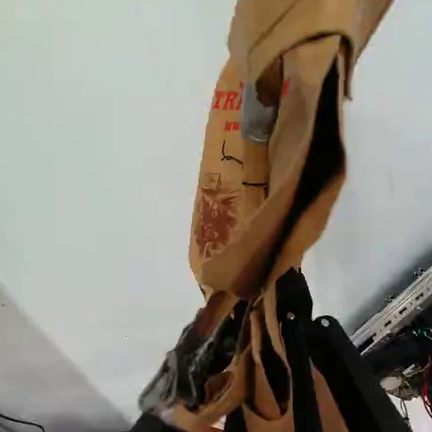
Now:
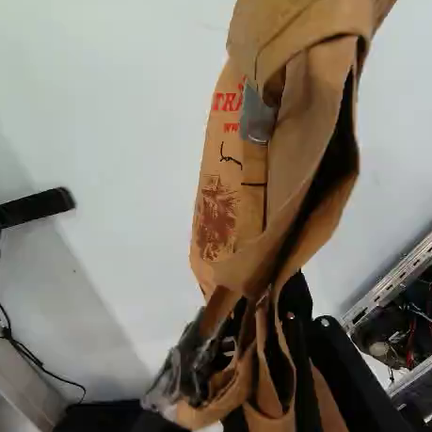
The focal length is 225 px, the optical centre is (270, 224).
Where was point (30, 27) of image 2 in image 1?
out of view
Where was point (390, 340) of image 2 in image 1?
[404, 374]
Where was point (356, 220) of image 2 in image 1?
[363, 231]
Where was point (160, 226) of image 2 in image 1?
[108, 246]
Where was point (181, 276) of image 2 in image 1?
[143, 305]
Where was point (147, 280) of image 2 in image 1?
[99, 312]
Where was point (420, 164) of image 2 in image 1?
out of view
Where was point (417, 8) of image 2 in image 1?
out of view
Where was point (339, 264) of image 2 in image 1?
[341, 283]
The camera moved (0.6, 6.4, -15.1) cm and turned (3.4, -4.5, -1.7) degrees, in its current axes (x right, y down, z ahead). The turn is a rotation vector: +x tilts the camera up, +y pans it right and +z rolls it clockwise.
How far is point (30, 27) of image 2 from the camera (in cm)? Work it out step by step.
In image 1: out of view, so can't triangulate
Depth by eye ~ 50.0 cm
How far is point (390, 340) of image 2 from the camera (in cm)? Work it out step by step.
In image 1: (404, 374)
Lens distortion: small
Without the rotation = (404, 374) rotated by (-3.4, 4.5, 1.7) degrees = (431, 408)
Disparity in y = 408 - 340 = 68 px
Pixels from centre = 408 - 224 = 184 px
Depth = (focal length * move down - pixels from centre * move ahead) / disparity = (225 * 6.4 - 184 * (-15.1)) / 68 = (1440 - (-2778.4)) / 68 = 4218.4 / 68 = 62.0 cm
